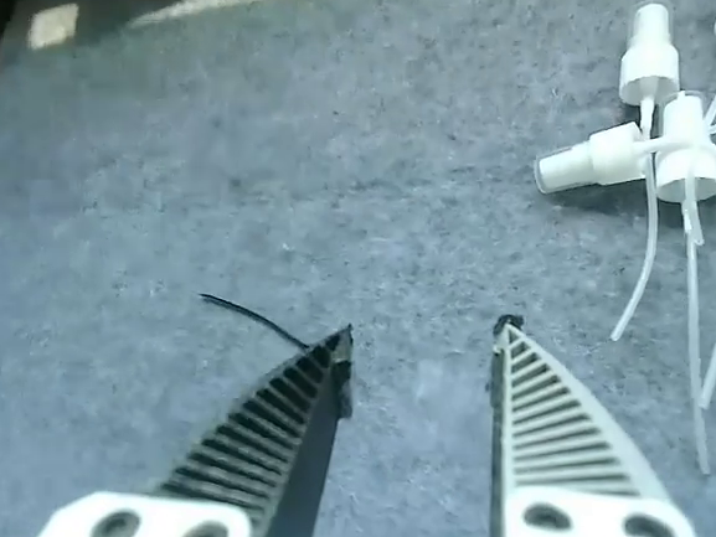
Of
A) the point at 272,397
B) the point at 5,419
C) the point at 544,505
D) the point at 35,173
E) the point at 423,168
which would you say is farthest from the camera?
the point at 35,173

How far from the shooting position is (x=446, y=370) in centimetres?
24.7

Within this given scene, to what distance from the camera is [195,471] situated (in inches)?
3.51

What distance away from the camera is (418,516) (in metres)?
0.238

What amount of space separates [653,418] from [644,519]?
6.19 inches

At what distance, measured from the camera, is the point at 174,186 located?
344 mm

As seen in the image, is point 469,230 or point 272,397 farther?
point 469,230

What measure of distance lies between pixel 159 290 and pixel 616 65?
0.264m

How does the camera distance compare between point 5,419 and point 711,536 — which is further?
point 5,419

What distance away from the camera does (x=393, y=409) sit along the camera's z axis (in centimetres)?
25.3

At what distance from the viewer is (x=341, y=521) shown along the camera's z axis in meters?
0.252

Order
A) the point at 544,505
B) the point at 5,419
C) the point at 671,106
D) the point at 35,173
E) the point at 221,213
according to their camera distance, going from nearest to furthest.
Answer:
the point at 544,505 → the point at 671,106 → the point at 221,213 → the point at 5,419 → the point at 35,173

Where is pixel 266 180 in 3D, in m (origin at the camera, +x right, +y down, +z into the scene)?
(-0.052, -0.050, 0.315)

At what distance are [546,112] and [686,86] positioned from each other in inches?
2.22

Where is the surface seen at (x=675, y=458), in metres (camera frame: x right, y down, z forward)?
(0.116, 0.069, 0.206)

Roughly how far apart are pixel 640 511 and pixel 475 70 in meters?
0.241

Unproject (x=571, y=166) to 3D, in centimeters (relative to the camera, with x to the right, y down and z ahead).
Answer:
(9.0, -4.3, 23.5)

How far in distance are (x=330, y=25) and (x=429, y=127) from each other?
9.9cm

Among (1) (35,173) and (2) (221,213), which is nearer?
(2) (221,213)

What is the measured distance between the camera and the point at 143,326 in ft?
1.069

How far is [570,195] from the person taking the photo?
242mm

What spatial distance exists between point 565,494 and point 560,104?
21.4cm

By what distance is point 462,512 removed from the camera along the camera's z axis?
232mm
